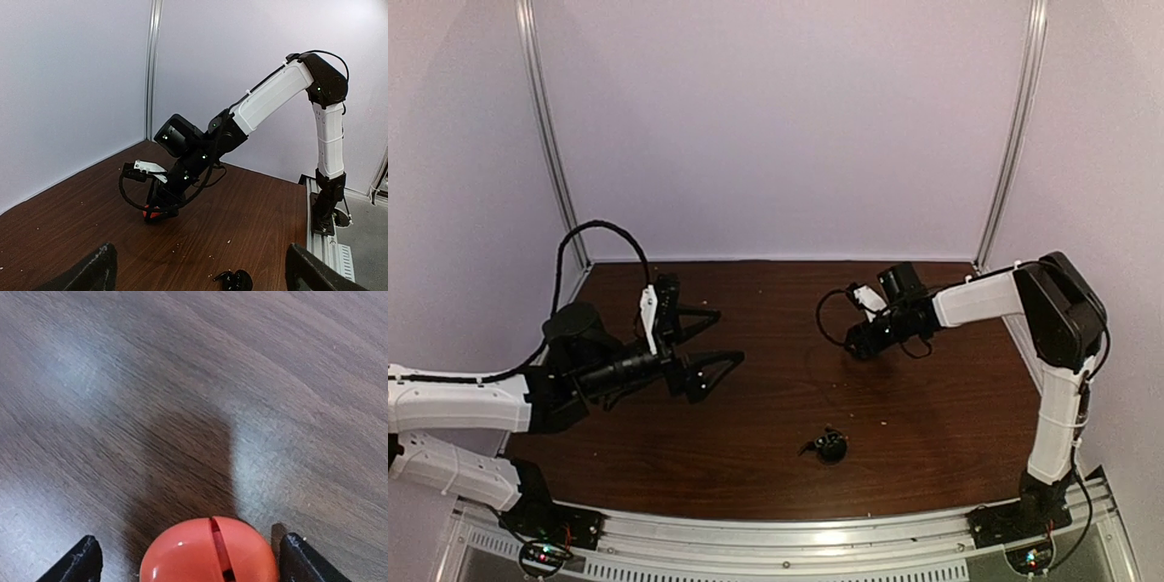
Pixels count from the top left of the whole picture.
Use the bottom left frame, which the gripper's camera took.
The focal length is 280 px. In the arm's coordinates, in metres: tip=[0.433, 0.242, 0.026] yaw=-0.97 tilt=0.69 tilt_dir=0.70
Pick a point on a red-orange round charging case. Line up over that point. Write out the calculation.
Red-orange round charging case: at (209, 564)
Going straight down, the gripper lands at: (190, 552)
Offset right in the picture ≈ 0.007 m
Offset up in the picture ≈ -0.002 m
Picture right, in the arm's axes = (cos(yaw), sin(yaw)) = (cos(-0.97), sin(-0.97)) = (0.565, -0.825)
Picture up, in the arm's axes = (-sin(yaw), cos(yaw)) = (0.825, 0.565)
Move = offset right · picture right + offset up · picture up = 0.007 · (0.565, -0.825) + (-0.002) · (0.825, 0.565) = (0.002, -0.007) m
Target = tip + move = (0.433, 0.242) + (0.002, -0.007) = (0.435, 0.235) m
Distance to move = √(0.002² + (-0.007)²) = 0.007 m
Already lined up (within 0.02 m)? 0.007 < 0.02, so yes
